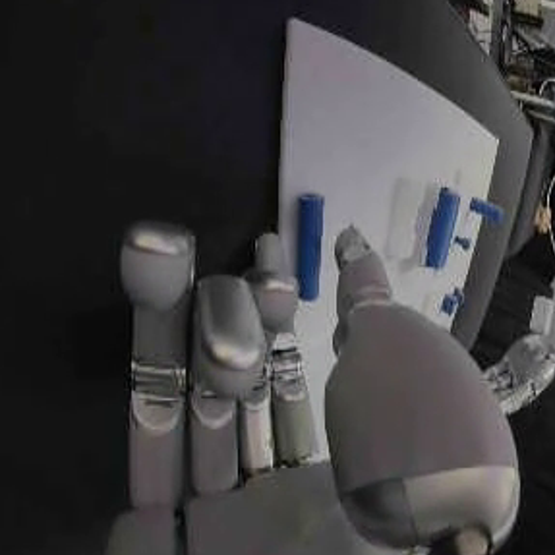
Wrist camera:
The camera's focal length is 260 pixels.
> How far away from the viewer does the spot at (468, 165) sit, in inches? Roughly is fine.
About 10 inches from the camera.
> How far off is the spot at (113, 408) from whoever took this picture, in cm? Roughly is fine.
The spot at (113, 408) sits about 13 centimeters away.
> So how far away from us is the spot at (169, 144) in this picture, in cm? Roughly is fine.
About 11 centimeters.
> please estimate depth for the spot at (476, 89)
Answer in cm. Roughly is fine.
22 centimeters, roughly.
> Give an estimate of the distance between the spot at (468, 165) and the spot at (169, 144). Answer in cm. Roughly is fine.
Close to 31 centimeters.
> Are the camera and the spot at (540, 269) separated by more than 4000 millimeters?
no
